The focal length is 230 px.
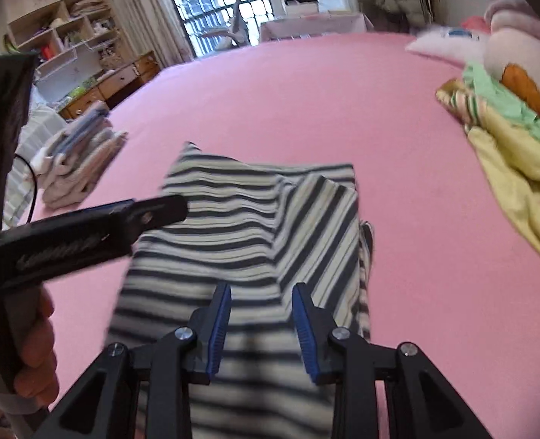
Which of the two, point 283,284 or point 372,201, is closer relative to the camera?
point 283,284

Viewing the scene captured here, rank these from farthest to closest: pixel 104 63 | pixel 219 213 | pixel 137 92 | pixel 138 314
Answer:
pixel 104 63 > pixel 137 92 > pixel 219 213 > pixel 138 314

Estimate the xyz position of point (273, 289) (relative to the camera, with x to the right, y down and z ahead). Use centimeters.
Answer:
(0.3, 5.2, 16.9)

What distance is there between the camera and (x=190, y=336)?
7.2 centimetres

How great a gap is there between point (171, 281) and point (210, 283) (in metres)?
0.03

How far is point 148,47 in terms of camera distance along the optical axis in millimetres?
1577

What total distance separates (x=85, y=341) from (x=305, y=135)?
402 mm

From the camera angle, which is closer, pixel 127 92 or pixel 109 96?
pixel 109 96

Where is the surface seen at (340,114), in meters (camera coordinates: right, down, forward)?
(0.118, -0.175, 0.347)

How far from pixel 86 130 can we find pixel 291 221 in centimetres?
50.7

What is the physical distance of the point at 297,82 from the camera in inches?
18.49

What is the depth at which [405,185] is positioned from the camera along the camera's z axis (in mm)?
236

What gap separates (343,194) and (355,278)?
0.261 ft

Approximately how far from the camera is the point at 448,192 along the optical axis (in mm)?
217

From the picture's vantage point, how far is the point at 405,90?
0.38 metres

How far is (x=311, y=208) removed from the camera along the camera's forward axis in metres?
0.21

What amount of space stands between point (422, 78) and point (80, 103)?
185.9 cm

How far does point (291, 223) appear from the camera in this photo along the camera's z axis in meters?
0.20

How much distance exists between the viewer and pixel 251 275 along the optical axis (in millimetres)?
180

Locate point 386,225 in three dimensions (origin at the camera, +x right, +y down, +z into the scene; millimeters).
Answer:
(116, 5, 210)

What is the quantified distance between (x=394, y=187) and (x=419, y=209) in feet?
0.13

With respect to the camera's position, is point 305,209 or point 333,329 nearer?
point 333,329

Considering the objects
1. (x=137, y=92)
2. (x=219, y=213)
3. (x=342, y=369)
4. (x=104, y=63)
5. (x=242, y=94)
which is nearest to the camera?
(x=342, y=369)
